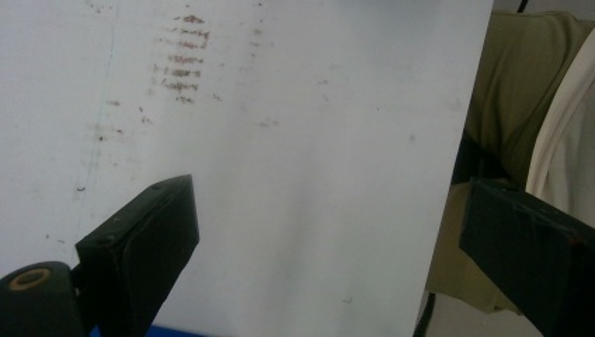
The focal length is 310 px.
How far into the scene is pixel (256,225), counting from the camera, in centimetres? 25.9 cm
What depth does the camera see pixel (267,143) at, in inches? 10.1 in
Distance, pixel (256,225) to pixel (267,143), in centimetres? 7.0 cm
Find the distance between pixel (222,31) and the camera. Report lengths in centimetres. 25.2 cm
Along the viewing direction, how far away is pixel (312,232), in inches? 10.2 in
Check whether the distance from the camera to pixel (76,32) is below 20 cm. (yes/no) no
